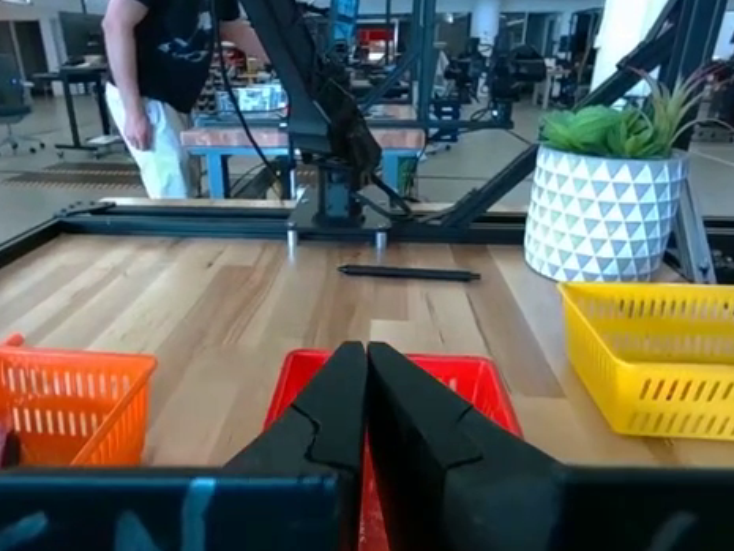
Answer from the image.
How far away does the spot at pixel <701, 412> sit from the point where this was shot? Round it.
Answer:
The spot at pixel <701, 412> sits about 0.30 m away.
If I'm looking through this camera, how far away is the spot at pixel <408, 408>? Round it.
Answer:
Roughly 0.07 m.
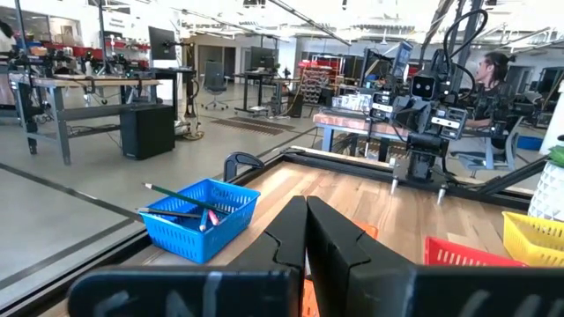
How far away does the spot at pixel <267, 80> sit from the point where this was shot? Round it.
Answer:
The spot at pixel <267, 80> sits about 4.85 m away.
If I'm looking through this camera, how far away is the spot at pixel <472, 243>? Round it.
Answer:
Roughly 0.48 m.
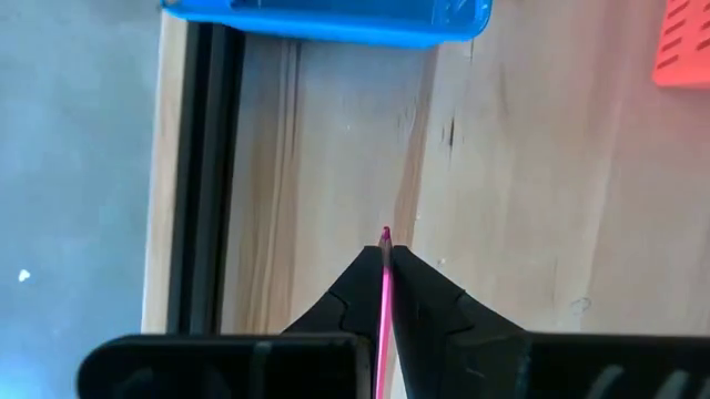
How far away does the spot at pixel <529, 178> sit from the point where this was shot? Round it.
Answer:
The spot at pixel <529, 178> sits about 0.17 m away.
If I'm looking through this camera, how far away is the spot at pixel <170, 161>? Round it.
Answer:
Roughly 0.17 m.
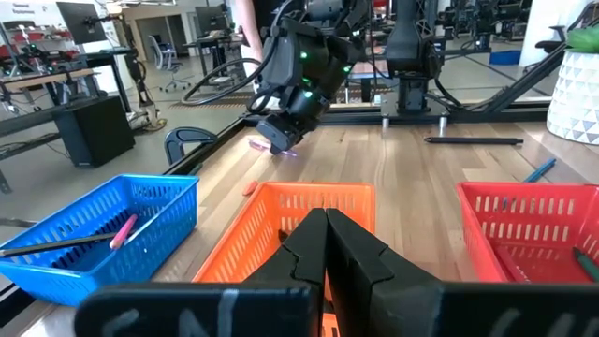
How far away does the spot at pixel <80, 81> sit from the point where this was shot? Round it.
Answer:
The spot at pixel <80, 81> sits about 3.37 m away.
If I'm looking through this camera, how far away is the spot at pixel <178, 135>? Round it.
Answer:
Roughly 0.56 m.
